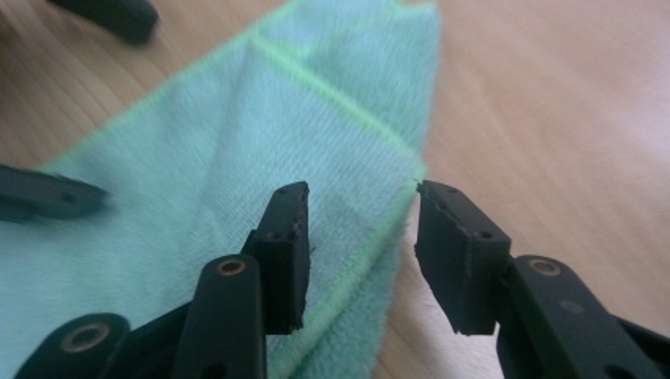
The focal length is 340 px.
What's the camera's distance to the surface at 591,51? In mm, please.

about 157 mm

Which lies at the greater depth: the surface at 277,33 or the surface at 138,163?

the surface at 277,33

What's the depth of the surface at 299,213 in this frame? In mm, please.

about 86 mm

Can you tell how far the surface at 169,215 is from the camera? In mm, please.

about 133 mm

